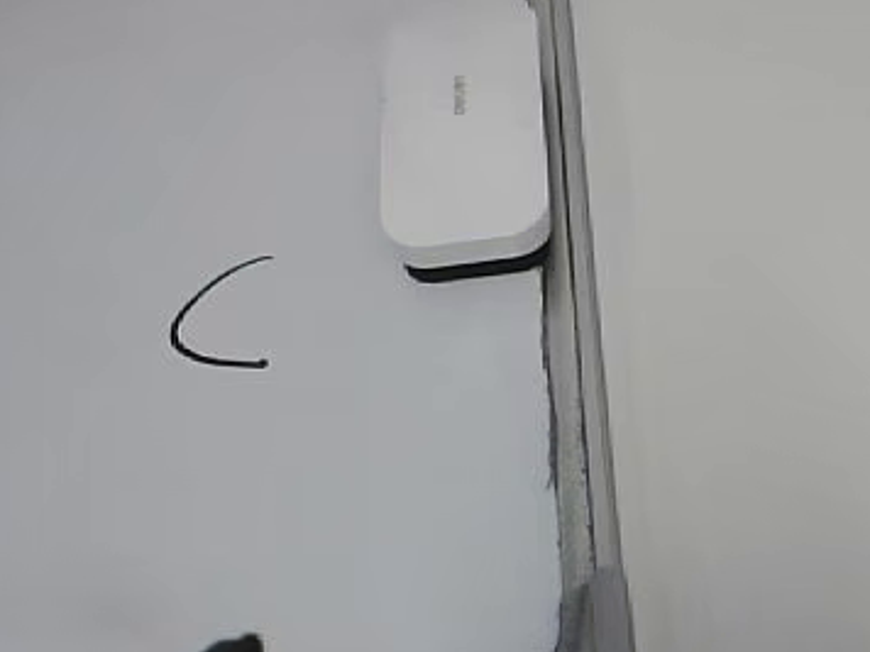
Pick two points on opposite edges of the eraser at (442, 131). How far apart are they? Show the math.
Physical size ≈ 6.2 cm
Endpoints: (379, 135), (543, 125)
Apparent size = √((543 - 379)² + (135 - 125)²) = 164 px
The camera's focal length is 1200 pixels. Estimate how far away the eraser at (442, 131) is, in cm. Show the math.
Distance = focal length × physical size / apparent size = 1200 × 6.2 / 164 = 45.4 cm
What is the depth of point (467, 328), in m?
0.405
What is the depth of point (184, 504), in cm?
38.1
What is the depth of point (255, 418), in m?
0.398
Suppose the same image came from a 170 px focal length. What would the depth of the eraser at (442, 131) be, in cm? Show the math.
Distance = focal length × physical size / apparent size = 170 × 6.2 / 164 = 6.4 cm
